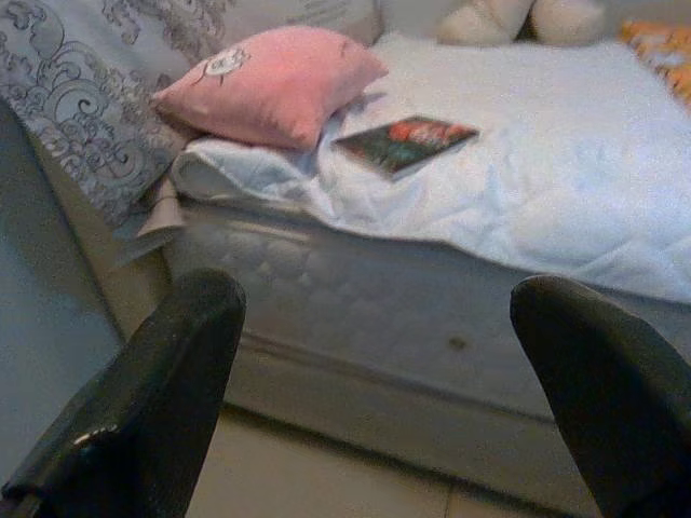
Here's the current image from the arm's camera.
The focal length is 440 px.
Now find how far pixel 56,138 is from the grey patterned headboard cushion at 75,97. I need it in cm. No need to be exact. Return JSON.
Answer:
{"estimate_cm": 6}
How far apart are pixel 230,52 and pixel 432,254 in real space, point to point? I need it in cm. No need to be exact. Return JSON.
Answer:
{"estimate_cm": 47}
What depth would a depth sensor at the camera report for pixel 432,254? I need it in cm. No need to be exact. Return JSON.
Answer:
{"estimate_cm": 60}
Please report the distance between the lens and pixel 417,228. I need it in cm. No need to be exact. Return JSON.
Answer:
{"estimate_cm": 60}
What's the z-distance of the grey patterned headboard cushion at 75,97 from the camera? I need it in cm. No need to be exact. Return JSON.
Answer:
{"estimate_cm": 60}
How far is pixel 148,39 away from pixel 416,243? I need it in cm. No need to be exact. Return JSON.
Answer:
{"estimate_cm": 55}
